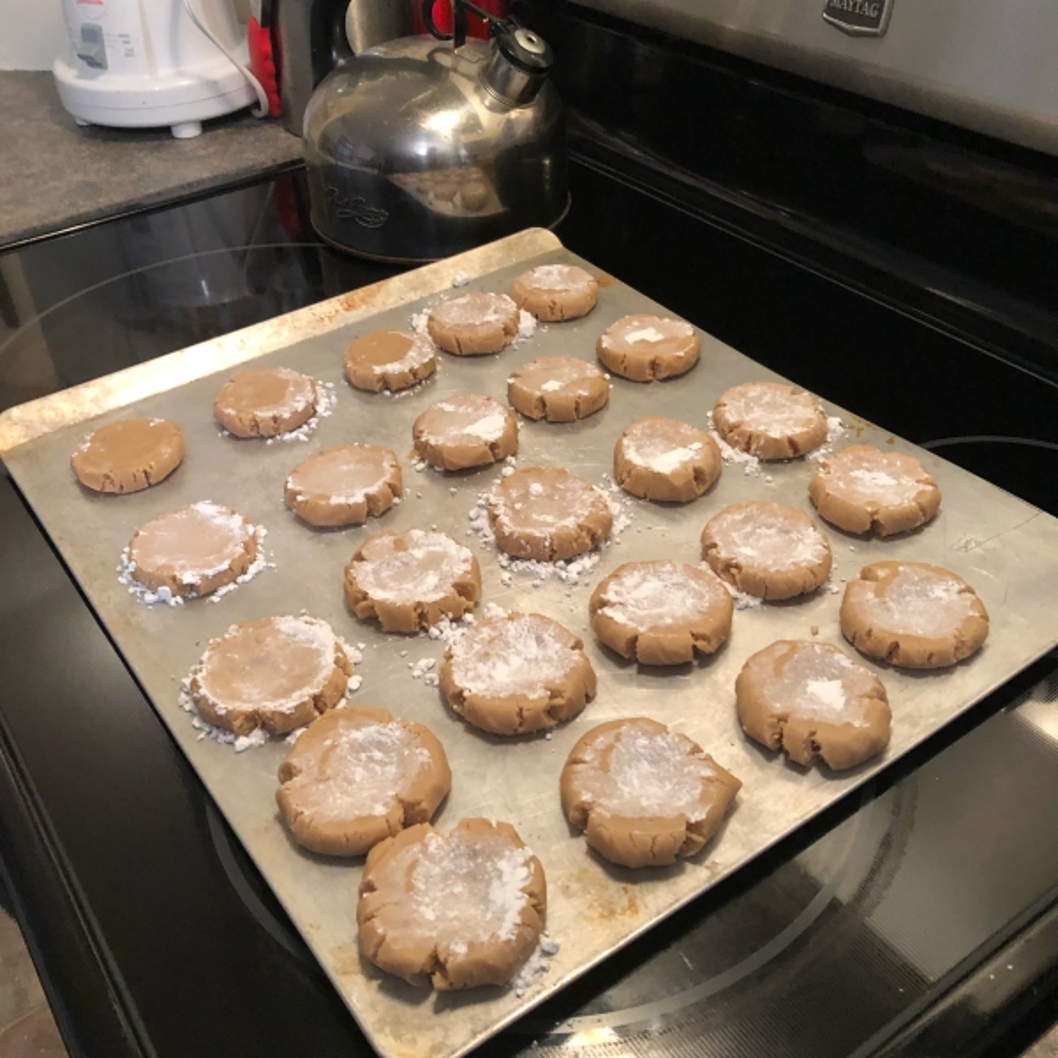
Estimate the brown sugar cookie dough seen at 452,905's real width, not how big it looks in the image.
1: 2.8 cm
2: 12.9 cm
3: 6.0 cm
3: 6.0 cm
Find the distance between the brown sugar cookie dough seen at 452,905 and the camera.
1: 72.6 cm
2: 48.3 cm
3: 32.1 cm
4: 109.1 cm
2: 48.3 cm
